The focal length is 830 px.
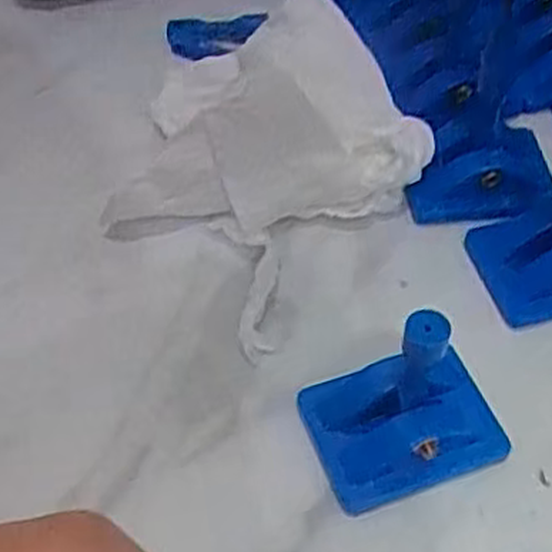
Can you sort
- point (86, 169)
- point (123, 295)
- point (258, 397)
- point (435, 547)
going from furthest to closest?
point (86, 169), point (123, 295), point (258, 397), point (435, 547)

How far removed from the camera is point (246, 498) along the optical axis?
0.202 meters

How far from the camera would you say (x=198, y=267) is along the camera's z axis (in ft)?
0.803

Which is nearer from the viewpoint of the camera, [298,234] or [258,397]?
[258,397]

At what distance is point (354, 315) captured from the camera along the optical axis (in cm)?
23.7

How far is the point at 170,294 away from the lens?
241mm

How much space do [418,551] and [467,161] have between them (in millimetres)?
116

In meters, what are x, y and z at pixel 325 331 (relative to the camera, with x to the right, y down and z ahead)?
(0.014, 0.015, 0.232)

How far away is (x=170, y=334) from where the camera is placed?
23.3 cm

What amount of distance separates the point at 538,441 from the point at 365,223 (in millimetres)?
81

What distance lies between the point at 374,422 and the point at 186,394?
0.051 meters

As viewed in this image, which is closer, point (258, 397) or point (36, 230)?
point (258, 397)

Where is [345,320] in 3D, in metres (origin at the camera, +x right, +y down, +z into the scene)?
(0.020, 0.012, 0.235)

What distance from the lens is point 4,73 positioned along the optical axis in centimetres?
31.1

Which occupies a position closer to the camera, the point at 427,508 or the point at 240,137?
the point at 427,508

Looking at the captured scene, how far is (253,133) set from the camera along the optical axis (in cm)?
23.7

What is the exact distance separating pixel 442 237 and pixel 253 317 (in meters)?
0.062

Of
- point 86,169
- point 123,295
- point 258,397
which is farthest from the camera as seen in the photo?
point 86,169

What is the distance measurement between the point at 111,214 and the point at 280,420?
0.082 metres

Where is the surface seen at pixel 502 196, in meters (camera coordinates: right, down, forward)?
(0.067, -0.023, 0.249)

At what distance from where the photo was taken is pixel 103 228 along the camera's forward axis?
0.250 metres

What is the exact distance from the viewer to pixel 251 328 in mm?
229
